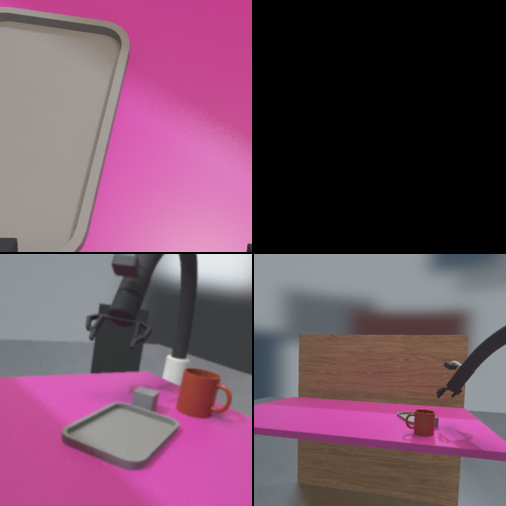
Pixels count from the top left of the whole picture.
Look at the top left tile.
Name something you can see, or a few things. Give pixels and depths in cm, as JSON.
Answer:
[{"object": "tray", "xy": [16, 137], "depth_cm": 29.0}]

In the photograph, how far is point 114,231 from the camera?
10.29 inches

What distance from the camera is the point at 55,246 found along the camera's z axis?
0.254 metres

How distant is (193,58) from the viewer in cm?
32.5

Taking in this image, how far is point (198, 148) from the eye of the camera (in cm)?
28.8

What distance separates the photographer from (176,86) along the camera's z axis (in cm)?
31.2

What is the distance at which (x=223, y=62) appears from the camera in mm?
323

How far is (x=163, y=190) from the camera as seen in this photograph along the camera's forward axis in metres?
0.274

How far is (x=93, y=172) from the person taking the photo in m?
0.265
